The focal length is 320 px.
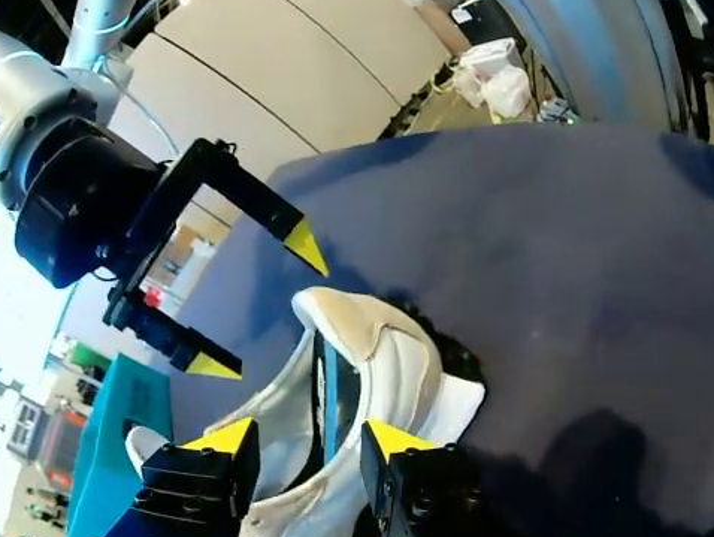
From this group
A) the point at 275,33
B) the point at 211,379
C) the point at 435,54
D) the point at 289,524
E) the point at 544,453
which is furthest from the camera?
the point at 435,54

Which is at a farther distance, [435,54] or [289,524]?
[435,54]

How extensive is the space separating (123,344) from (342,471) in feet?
8.967

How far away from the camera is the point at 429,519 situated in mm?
53

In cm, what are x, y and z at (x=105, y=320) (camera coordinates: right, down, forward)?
(-16.0, 3.0, 15.3)

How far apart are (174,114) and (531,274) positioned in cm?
216.5

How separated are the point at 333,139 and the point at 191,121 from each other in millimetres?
1022

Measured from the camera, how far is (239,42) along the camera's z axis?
5.333ft

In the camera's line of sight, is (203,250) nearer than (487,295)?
No

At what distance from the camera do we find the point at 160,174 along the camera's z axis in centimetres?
14.6

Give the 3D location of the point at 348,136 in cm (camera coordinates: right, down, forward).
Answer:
(-3.7, -100.3, 226.7)

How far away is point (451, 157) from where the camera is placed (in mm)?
349

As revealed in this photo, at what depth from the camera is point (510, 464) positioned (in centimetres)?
14.2

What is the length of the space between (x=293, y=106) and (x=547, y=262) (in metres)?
2.185

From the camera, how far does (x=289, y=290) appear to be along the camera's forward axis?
17.13 inches

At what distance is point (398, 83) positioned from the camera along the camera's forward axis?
89.24 inches

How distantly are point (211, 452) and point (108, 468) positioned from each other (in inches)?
15.84

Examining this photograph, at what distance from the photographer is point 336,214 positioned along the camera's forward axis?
1.534 feet

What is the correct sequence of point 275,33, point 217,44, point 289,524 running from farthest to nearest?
point 275,33, point 217,44, point 289,524

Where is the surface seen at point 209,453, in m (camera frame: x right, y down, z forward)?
(-0.045, 0.058, 0.079)

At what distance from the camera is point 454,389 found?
17.0 cm

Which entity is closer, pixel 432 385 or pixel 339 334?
pixel 339 334

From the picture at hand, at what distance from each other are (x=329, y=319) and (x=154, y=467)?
0.093 meters
